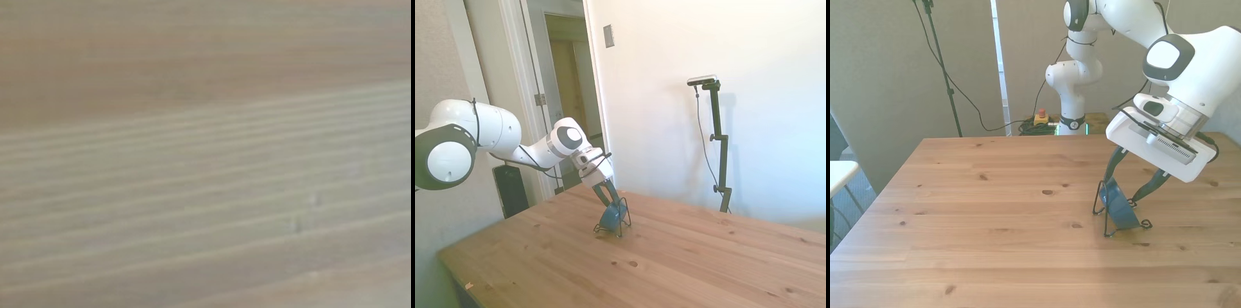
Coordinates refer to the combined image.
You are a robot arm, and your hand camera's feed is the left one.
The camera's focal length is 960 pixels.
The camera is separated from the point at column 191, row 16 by 272 mm.
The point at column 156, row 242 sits 248 mm from the camera.
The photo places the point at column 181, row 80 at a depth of 265 mm.
